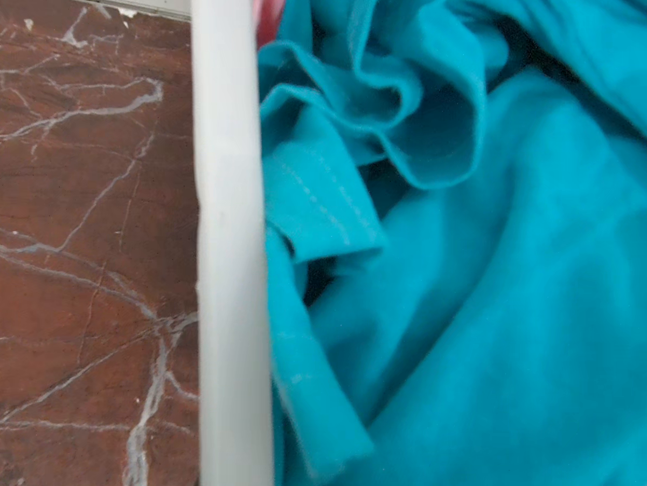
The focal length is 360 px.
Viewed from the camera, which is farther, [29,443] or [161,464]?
[161,464]

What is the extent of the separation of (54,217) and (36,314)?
39 mm

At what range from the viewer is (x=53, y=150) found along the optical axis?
0.140 m

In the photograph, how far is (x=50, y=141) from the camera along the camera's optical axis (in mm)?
140

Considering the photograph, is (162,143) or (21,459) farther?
(162,143)

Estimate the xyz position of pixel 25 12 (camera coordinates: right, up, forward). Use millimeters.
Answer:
(-135, 99, 146)

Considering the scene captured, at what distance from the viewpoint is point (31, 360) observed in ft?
0.395

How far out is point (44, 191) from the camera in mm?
135

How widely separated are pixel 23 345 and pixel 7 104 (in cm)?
9.7

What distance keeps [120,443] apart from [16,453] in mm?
38

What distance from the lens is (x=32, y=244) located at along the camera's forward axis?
12.9 centimetres

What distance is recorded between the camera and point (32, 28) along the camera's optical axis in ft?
0.478

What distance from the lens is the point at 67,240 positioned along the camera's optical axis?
5.36 inches

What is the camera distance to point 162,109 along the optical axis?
170 mm

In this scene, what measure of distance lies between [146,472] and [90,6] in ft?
0.667

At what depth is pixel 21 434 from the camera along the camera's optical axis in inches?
4.48

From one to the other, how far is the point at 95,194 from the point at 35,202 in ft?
0.079

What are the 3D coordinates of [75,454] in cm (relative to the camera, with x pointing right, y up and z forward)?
(-9.9, -7.9, 12.2)

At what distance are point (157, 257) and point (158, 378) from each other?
5.1cm

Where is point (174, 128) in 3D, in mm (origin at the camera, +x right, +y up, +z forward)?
(-74, 53, 171)

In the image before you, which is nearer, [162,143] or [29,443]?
[29,443]
